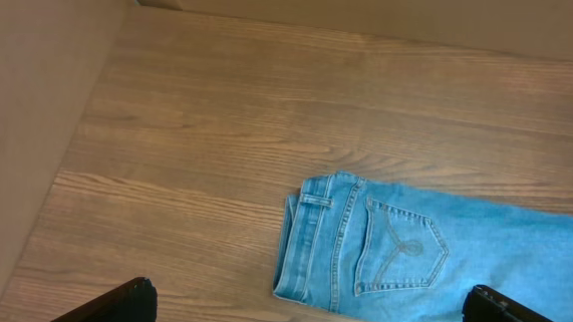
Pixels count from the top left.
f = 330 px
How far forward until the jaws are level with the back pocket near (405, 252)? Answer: 33.5 cm
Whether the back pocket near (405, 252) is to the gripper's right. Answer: yes
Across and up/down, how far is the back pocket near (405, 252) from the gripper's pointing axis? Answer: 14.4 cm right and 24.9 cm down
